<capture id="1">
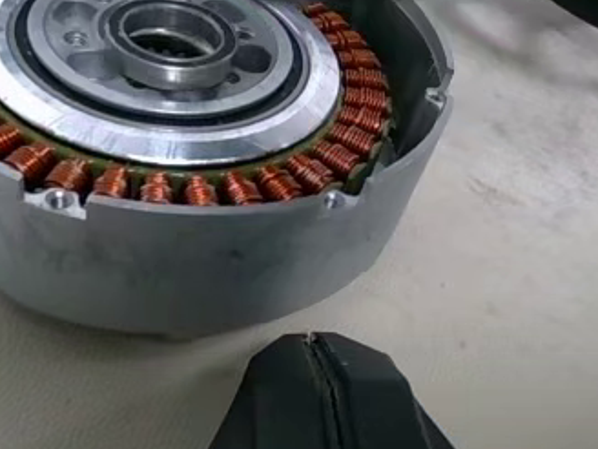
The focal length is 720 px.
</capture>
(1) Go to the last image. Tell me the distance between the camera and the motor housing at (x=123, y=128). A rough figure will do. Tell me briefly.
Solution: The motor housing at (x=123, y=128) sits about 4 inches away.
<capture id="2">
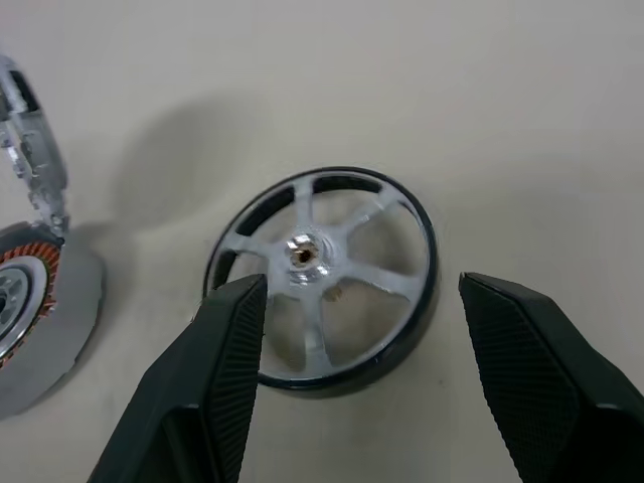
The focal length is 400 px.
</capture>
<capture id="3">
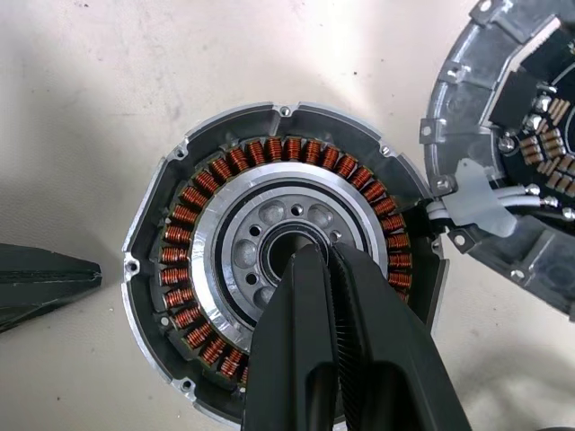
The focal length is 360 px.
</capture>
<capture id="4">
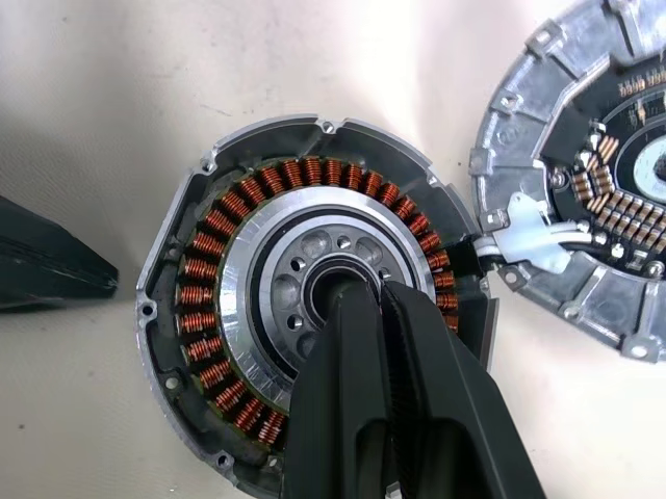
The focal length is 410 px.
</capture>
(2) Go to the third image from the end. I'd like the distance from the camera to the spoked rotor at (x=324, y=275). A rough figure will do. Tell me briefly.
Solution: Close to 5 inches.
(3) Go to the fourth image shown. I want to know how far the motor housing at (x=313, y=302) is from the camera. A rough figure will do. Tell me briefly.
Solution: 4 inches, roughly.
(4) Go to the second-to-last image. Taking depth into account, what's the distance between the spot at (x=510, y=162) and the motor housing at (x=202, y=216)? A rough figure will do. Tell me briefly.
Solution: Somewhere around 4 inches.
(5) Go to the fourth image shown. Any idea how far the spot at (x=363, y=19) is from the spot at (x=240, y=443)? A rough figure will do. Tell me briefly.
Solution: Around 6 inches.
